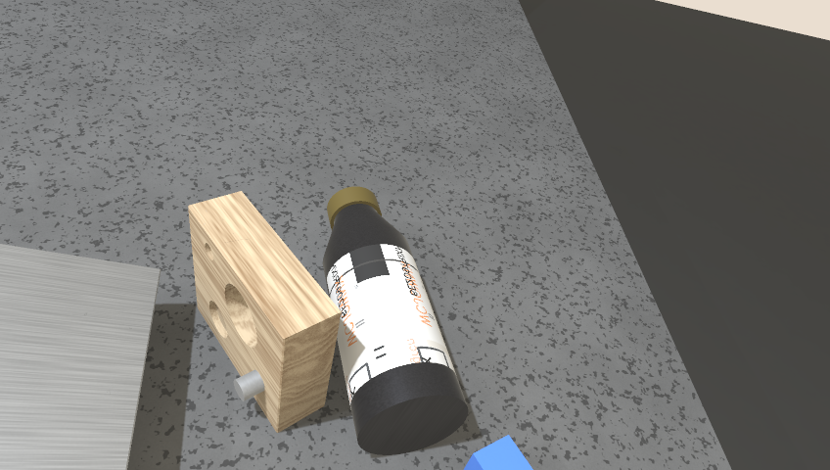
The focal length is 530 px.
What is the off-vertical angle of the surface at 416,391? 82°
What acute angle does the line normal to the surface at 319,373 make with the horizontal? 0°
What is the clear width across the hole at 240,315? 28 millimeters
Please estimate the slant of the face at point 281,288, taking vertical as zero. 90°
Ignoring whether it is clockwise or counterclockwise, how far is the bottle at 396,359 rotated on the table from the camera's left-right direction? 75°
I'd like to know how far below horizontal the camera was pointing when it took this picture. 40°
